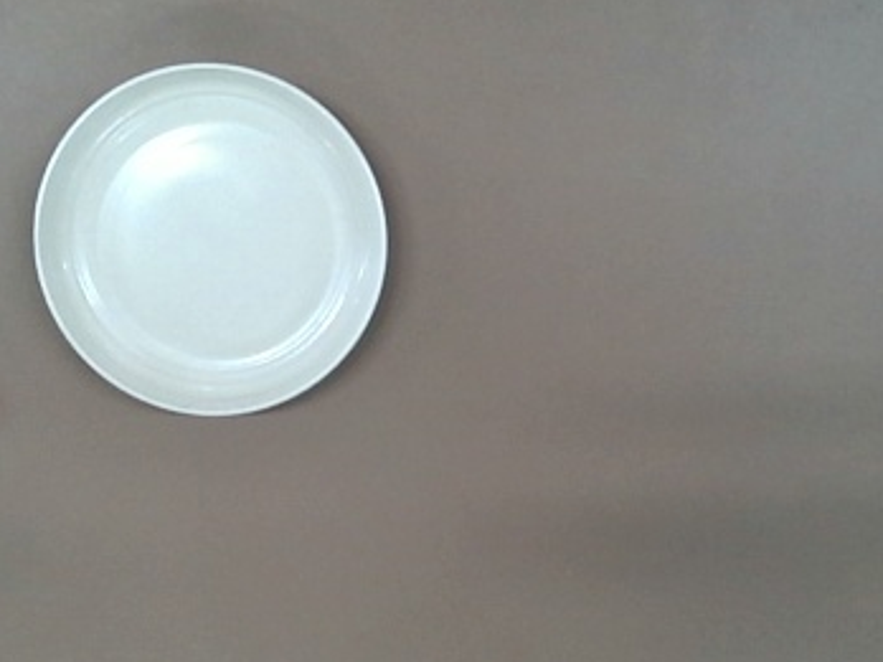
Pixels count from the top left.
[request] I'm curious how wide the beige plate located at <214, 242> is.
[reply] 202mm
